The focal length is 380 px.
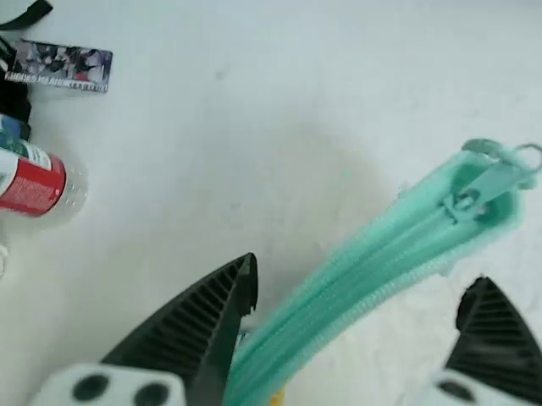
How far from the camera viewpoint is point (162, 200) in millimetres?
364

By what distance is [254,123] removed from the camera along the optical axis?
0.36 m

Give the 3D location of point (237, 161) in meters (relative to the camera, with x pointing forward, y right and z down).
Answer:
(0.358, -0.039, -0.040)

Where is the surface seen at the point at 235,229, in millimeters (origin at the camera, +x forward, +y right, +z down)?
(344, -39, 24)

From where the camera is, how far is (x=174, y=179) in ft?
1.20

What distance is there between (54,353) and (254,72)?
325mm

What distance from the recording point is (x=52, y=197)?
0.36 meters

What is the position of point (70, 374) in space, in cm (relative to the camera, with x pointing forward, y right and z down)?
(7.5, -4.1, 3.4)

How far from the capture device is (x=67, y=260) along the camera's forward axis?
0.37 m

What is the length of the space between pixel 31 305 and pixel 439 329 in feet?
1.21

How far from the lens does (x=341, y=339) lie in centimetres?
31.0

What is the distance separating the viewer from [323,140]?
1.131ft

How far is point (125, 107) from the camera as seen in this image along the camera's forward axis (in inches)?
15.48

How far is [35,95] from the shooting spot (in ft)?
1.37

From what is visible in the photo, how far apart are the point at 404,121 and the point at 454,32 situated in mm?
93

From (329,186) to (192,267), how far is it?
0.14m

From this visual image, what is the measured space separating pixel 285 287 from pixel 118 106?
25.3cm

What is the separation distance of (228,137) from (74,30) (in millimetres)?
230
